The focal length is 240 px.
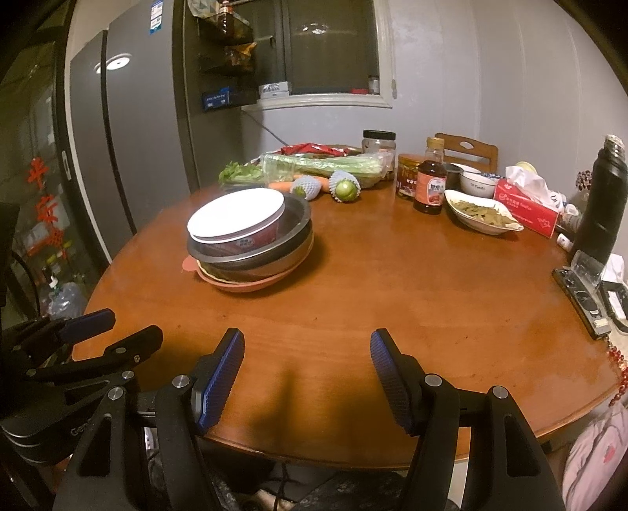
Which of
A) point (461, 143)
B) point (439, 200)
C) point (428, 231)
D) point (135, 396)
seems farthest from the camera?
point (461, 143)

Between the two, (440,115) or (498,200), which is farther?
(440,115)

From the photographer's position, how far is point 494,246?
33.0 centimetres

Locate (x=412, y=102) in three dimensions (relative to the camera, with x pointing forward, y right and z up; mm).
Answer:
(1099, 610, 992)

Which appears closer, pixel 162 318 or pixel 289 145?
pixel 162 318

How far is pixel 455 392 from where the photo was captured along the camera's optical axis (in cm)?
6.5

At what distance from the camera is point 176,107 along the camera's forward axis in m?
0.689

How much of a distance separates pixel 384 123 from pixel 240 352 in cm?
151.9

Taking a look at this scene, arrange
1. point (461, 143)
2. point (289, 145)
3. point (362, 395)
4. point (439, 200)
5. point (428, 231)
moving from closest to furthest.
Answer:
point (362, 395) < point (428, 231) < point (439, 200) < point (461, 143) < point (289, 145)

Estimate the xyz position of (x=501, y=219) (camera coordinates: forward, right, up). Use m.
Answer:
(0.380, 0.397, 0.102)

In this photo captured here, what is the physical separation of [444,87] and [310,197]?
1344mm

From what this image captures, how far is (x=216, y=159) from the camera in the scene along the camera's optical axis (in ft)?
3.601

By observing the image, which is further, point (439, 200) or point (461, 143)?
point (461, 143)

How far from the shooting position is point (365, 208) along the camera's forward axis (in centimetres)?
45.4

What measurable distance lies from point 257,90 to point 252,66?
21.5 centimetres

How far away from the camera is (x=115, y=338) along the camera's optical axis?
0.672 ft

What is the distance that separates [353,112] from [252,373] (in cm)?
147.5

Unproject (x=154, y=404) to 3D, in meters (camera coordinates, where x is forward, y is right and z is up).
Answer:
(0.065, -0.057, -0.049)

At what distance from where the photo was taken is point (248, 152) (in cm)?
141.2

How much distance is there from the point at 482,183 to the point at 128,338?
689 millimetres

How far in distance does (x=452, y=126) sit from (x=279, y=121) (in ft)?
3.583

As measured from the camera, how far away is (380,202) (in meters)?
0.480

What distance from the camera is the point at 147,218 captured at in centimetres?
102.0
